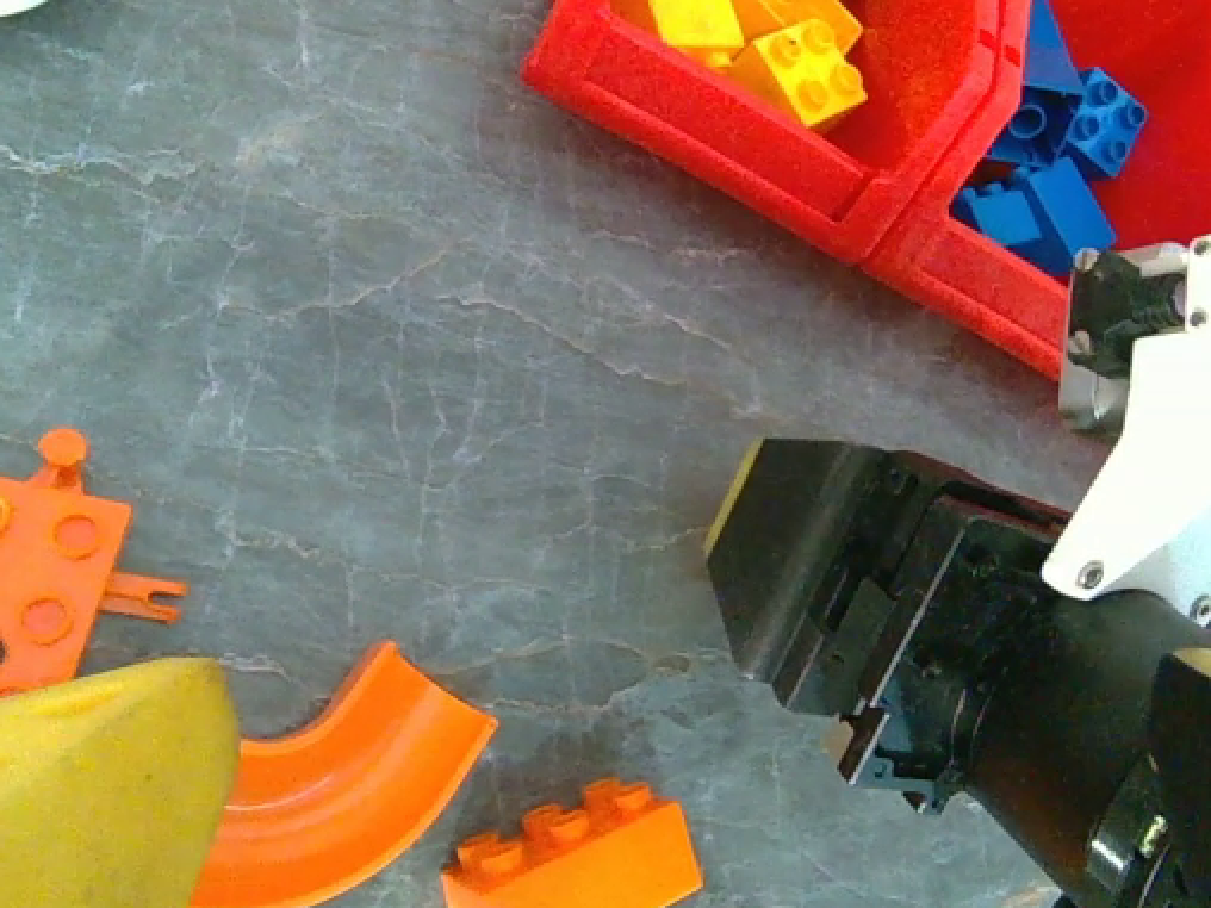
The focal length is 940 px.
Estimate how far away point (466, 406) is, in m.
0.249
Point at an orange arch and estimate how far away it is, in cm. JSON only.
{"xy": [332, 785], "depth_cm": 19.4}
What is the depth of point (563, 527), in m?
0.252
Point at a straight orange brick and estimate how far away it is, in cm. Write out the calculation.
Pixel: (573, 866)
Edges: (456, 851), (694, 851)
Apparent size = 694 - 456 = 238 px
True size ≈ 5.3 cm
Distance from the camera = focal length · true size / apparent size = 940 · 5.3 / 238 = 20.9 cm
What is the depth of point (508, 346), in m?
0.260
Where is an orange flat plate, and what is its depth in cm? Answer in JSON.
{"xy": [8, 580], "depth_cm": 17.4}
